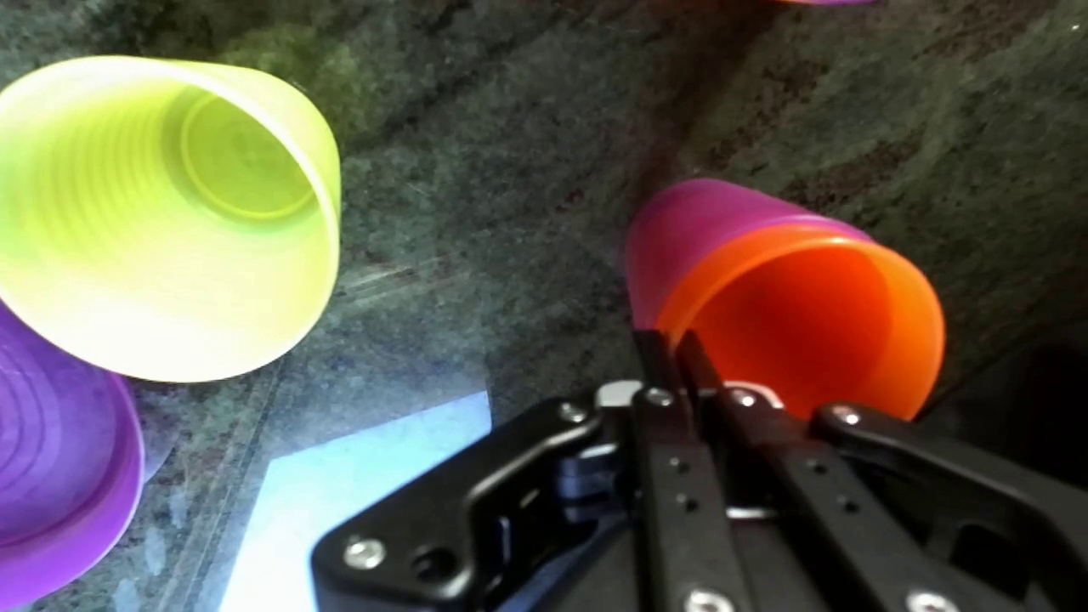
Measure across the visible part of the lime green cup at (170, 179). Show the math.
True span ≈ 7.7 cm
Opposite edges: (170, 60), (170, 381)
Apparent span = 381 - 60 = 321 px
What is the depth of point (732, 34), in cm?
22.5
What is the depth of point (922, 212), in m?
0.272
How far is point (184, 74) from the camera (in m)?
0.133
